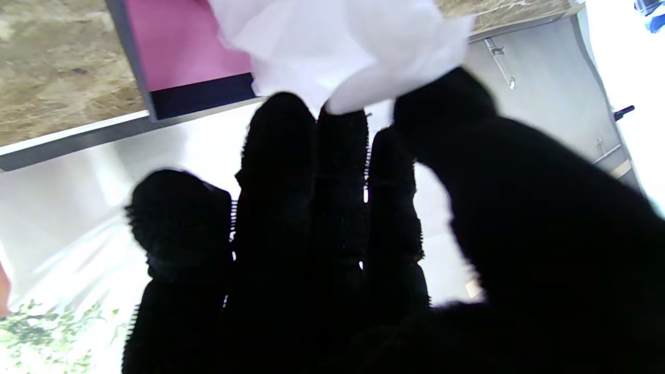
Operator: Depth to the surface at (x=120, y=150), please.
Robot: 35.7 cm
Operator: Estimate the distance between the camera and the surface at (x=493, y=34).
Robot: 60.1 cm
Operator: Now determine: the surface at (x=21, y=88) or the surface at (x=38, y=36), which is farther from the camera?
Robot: The surface at (x=21, y=88)
